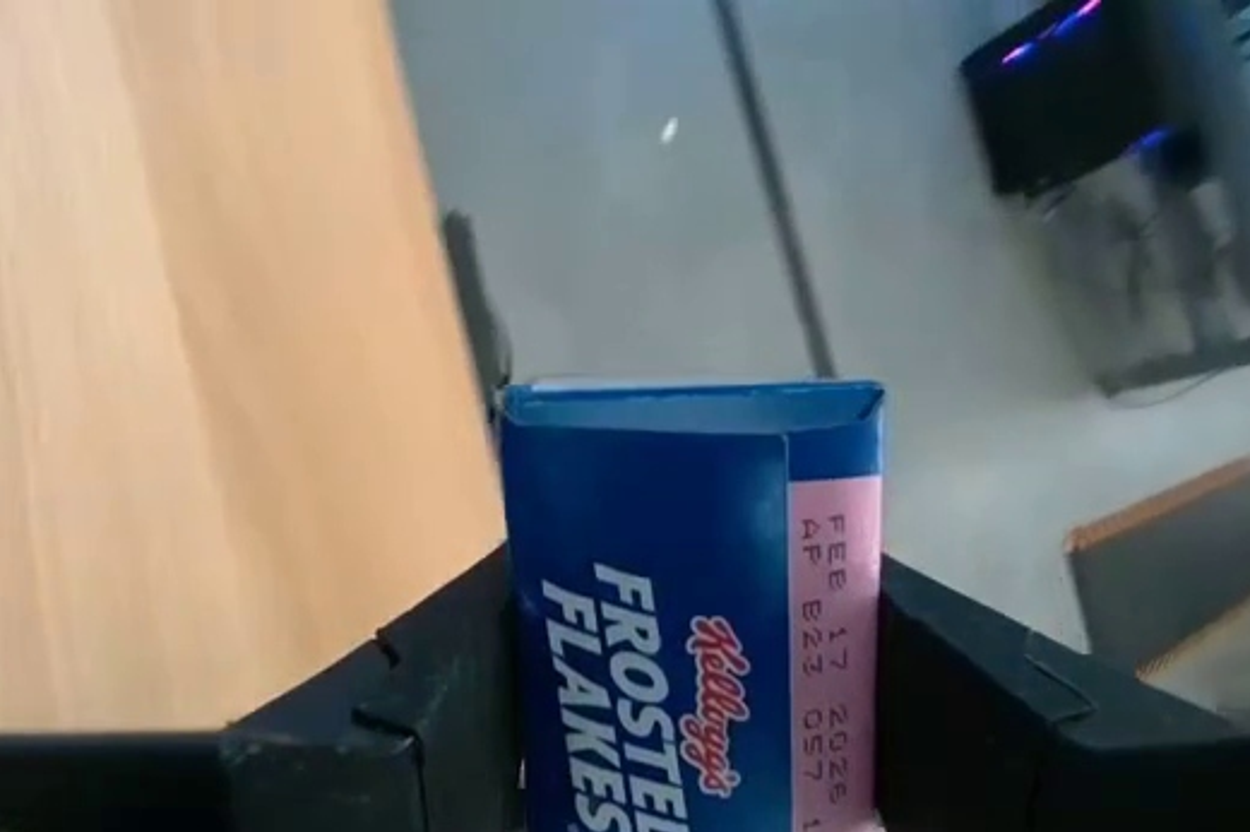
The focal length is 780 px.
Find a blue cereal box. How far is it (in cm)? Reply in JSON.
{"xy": [693, 491], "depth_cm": 7.6}
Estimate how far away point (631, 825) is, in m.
0.082
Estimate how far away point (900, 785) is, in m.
0.081
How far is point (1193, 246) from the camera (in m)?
2.643
